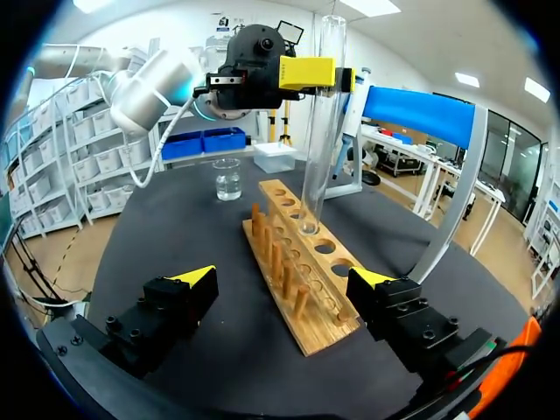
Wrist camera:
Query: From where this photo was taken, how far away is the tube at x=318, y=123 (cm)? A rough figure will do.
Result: The camera depth at the tube at x=318, y=123 is 13 centimeters.
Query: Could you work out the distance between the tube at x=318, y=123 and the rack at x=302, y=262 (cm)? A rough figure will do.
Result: The rack at x=302, y=262 lies at a distance from the tube at x=318, y=123 of about 18 centimeters.
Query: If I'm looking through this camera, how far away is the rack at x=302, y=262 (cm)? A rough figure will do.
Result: The rack at x=302, y=262 has a depth from the camera of 24 centimeters.
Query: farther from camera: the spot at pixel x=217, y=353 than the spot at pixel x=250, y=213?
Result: No.
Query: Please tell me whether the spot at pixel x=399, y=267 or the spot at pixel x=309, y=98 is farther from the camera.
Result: Out of the spot at pixel x=399, y=267 and the spot at pixel x=309, y=98, the one further from the camera is the spot at pixel x=309, y=98.
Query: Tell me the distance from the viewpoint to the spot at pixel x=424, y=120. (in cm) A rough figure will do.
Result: Looking through the camera, the spot at pixel x=424, y=120 is about 19 centimeters away.
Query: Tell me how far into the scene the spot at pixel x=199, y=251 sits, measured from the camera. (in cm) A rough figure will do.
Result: Along the camera's viewing axis, the spot at pixel x=199, y=251 is 27 centimeters out.
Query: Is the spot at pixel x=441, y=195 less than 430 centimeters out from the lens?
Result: Yes.
